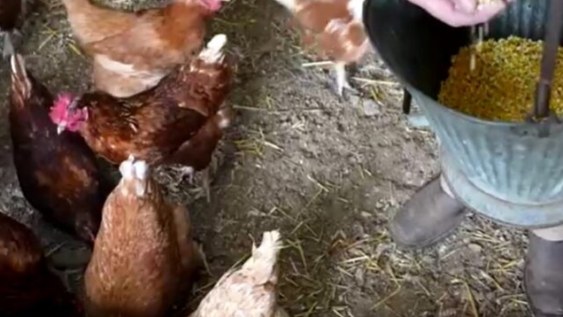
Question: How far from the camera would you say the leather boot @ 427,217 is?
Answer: Approximately 209.3 centimeters.

